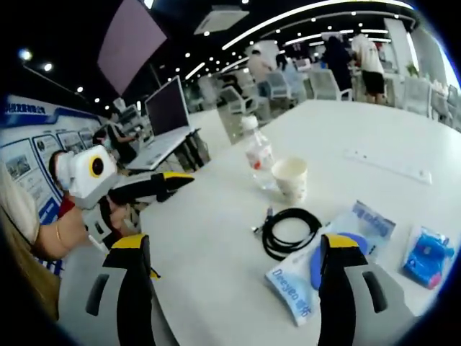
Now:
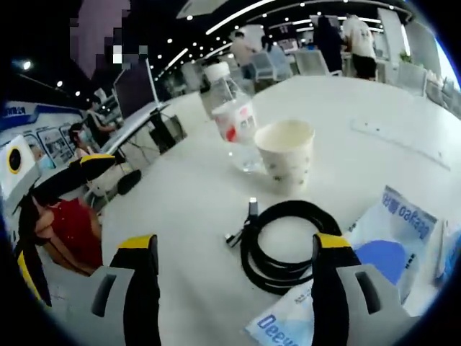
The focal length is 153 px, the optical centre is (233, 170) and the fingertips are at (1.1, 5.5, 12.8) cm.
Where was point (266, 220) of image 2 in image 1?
[278, 219]
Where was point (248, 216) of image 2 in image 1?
[267, 217]
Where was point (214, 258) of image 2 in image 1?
[244, 241]
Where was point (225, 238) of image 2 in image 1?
[252, 229]
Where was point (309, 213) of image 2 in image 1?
[304, 215]
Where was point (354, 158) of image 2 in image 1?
[340, 179]
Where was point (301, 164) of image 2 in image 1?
[299, 185]
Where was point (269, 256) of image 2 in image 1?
[279, 239]
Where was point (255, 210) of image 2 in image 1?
[271, 213]
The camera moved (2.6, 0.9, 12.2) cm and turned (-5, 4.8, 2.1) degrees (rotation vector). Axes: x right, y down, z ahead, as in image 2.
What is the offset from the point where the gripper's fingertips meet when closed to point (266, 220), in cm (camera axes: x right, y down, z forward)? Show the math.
In image 1: (278, 219)
Lens distortion: too large to triangulate
Depth ≈ 16.8 cm
Right of the camera ≈ 3.9 cm
Down from the camera ≈ 5.8 cm
Offset = (right, down, depth) - fingertips = (3.9, 5.8, 16.8) - (1.1, 5.5, 12.8) = (2.8, 0.3, 4.0) cm
Would closing now pinch that exact spot? no
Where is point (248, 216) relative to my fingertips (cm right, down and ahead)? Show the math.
In image 1: (267, 217)
Lens distortion: too large to triangulate
Depth ≈ 17.1 cm
Right of the camera ≈ 1.8 cm
Down from the camera ≈ 5.4 cm
Offset = (right, down, depth) - fingertips = (1.8, 5.4, 17.1) - (1.1, 5.5, 12.8) = (0.7, -0.1, 4.3) cm
Would closing now pinch that exact spot? no
